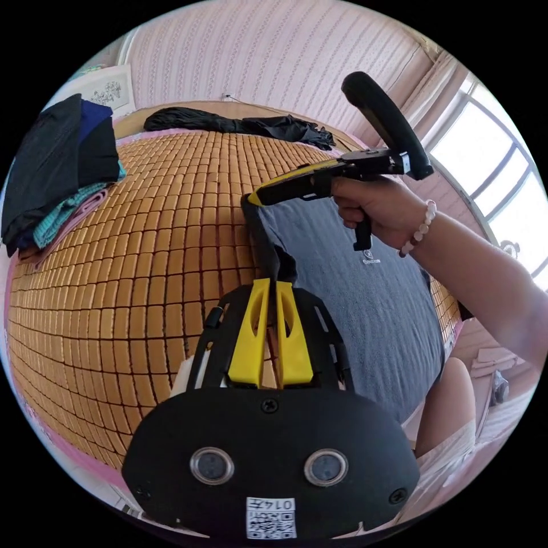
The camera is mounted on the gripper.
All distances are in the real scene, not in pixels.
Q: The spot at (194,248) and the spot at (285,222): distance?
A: 152 mm
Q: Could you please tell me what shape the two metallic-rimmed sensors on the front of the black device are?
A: They are round.
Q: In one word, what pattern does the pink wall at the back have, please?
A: Striped
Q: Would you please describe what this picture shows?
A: A fisheye view shows a person's hand holding a black and yellow gripper over a dark gray garment on a tan tiled mat, with another gripper in the foreground, a stack of folded clothes on the left and a bright window on the right.
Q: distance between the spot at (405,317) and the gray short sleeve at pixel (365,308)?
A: 127 mm
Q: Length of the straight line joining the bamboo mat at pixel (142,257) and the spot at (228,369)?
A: 205 mm
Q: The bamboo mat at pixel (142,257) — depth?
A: 171 mm
